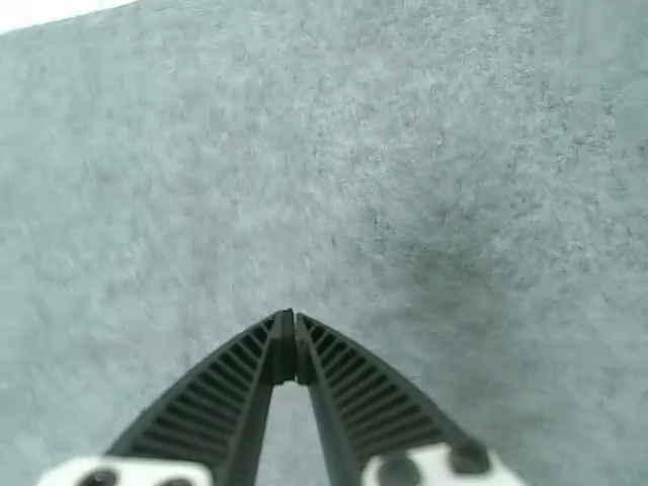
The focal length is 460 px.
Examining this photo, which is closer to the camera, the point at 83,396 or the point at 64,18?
the point at 83,396

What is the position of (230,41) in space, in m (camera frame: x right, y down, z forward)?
(-0.083, -0.181, 0.410)

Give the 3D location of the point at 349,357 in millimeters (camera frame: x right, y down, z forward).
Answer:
(7, 28, 112)

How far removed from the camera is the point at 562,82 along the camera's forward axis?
36.3 cm

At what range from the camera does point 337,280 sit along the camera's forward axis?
1.078ft

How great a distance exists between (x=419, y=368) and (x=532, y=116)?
0.696ft

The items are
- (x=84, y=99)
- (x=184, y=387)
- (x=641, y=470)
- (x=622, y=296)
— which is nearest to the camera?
(x=184, y=387)

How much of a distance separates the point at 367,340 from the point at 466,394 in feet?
0.234

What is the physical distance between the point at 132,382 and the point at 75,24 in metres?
0.343

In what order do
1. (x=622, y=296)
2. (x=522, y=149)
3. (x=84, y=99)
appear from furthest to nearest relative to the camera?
1. (x=84, y=99)
2. (x=522, y=149)
3. (x=622, y=296)

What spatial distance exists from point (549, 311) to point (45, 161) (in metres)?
0.411

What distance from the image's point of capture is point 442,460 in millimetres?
75

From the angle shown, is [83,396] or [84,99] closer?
[83,396]

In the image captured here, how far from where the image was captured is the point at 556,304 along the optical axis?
0.309 m

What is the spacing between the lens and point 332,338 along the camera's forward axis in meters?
0.121

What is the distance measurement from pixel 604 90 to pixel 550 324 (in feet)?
0.632

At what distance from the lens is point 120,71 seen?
41.1 centimetres

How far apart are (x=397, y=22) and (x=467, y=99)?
0.097m

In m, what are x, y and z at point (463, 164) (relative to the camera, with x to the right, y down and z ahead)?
(0.107, -0.060, 0.349)

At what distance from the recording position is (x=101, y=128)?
39.3 centimetres

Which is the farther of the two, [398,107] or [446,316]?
[398,107]

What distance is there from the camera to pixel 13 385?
32.4cm

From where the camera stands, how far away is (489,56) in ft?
1.239
